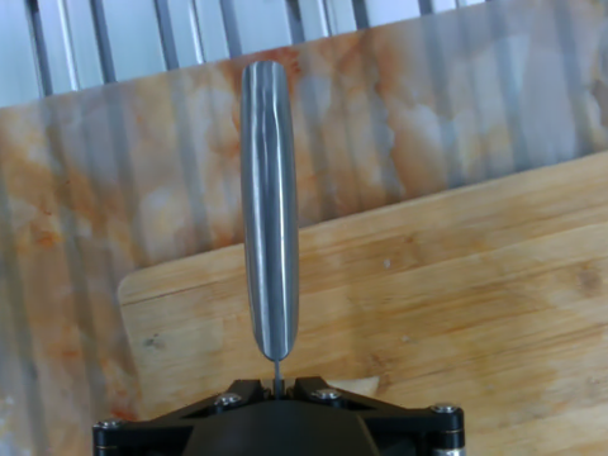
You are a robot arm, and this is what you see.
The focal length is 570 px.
Q1. the depth at the spot at pixel (399, 138) in meters?
A1. 0.355 meters.

Q2. What distance separates the spot at pixel (128, 403) from the camera in meters?
A2. 0.350 meters.

Q3. Could you work out the distance between the spot at pixel (53, 148) and the spot at pixel (494, 369) in meters?
A3. 0.297 meters.

Q4. From where this photo was taken, how far away is the spot at pixel (494, 369) in meters?
A4. 0.335 meters.

Q5. Using depth, how far is the spot at pixel (399, 138) from the spot at pixel (72, 246) in meters?
A5. 0.213 meters.

Q6. Is the spot at pixel (242, 317) nearer than 0.73 meters to the camera or not? Answer yes or no.
A6. Yes.

Q7. What's the camera's distance to the spot at pixel (72, 246) in meters?
A7. 0.352 meters.

